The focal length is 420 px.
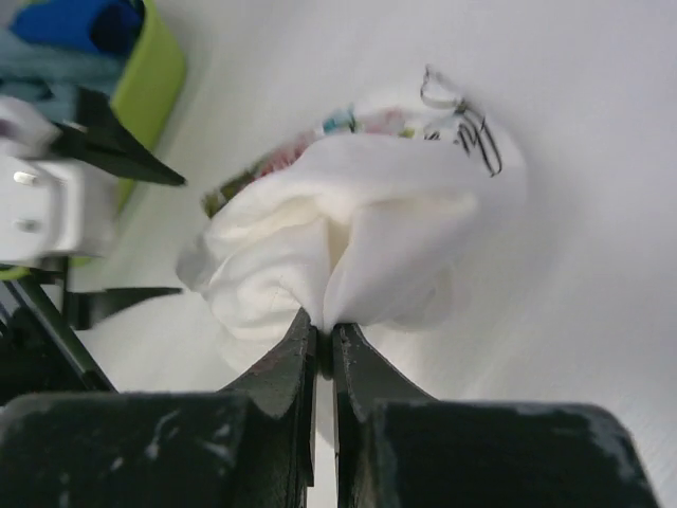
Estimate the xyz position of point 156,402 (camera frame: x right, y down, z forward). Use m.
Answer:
(-0.015, 0.012, 0.033)

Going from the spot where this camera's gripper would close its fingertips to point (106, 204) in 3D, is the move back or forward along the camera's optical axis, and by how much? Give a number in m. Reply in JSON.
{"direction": "forward", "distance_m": 0.050}

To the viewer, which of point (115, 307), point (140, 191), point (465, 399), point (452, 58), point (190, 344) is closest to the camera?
point (115, 307)

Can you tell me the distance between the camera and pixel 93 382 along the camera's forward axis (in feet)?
1.504

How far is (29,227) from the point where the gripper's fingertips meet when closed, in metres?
0.136

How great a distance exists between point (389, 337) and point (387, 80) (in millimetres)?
236

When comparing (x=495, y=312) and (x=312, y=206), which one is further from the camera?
(x=495, y=312)

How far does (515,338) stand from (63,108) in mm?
521

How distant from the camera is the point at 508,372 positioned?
298 millimetres

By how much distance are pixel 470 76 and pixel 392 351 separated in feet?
0.800

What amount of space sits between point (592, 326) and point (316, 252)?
0.753ft

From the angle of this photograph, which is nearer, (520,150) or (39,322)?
(520,150)

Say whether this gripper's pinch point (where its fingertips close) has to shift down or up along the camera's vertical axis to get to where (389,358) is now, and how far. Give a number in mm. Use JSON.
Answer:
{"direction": "down", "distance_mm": 61}

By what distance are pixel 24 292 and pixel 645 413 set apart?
2.168ft

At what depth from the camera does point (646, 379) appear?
265 mm

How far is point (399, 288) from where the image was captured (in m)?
0.148

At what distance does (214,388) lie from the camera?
15.49 inches

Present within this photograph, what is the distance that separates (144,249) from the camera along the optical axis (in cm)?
46.8

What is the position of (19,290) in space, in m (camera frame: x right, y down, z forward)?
(-0.416, 0.043, 0.535)

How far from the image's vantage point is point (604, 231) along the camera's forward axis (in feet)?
0.956

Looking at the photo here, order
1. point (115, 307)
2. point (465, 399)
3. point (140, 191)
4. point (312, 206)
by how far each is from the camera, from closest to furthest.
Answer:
point (312, 206) < point (115, 307) < point (465, 399) < point (140, 191)

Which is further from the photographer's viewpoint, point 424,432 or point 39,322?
point 39,322

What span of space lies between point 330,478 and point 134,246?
13.04 inches

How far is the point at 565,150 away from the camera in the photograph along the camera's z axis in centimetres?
31.3

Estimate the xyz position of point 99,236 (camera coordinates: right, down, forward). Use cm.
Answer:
(-11.4, -1.0, 19.7)

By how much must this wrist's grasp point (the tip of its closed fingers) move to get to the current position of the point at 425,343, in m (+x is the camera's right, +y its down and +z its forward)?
(0.072, 0.047, 0.176)

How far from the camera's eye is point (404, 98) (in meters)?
0.323
